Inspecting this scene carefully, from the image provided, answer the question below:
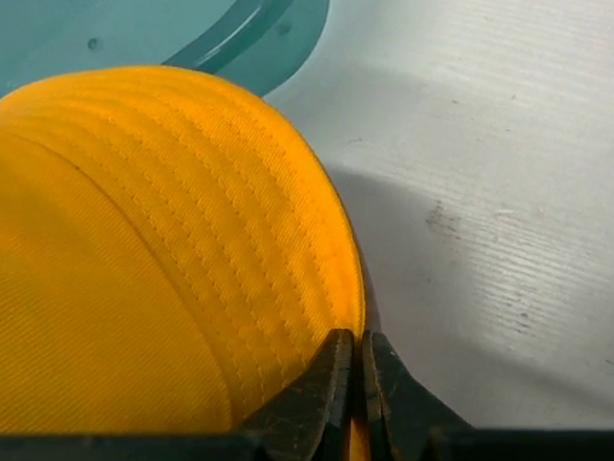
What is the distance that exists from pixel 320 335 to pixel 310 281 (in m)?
0.013

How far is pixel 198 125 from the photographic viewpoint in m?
0.142

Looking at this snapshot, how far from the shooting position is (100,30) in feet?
1.219

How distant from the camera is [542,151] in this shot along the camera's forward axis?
0.241 meters

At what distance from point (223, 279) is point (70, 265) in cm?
3.1

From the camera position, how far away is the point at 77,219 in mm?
120

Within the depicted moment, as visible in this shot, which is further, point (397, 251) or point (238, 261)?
point (397, 251)

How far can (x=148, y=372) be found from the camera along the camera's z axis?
110 mm

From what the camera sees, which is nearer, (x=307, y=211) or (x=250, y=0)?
(x=307, y=211)

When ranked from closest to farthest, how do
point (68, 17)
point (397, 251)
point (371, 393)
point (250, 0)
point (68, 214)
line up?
1. point (371, 393)
2. point (68, 214)
3. point (250, 0)
4. point (397, 251)
5. point (68, 17)

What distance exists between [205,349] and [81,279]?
0.028 m

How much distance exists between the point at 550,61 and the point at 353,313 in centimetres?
17.7

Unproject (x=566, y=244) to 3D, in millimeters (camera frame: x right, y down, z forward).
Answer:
(111, 6, 230)

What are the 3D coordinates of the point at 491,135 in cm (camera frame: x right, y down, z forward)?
(8.4, -4.3, 25.2)

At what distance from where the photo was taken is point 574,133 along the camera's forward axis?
0.775 feet

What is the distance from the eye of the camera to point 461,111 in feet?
0.854

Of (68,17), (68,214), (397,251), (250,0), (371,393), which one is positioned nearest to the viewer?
(371,393)

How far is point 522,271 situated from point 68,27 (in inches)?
12.76

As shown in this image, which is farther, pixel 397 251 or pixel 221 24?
pixel 397 251

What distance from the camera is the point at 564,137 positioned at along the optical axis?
238 millimetres

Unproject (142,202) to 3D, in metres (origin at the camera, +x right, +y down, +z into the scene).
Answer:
(-0.036, -0.006, 0.128)

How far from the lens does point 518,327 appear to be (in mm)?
234
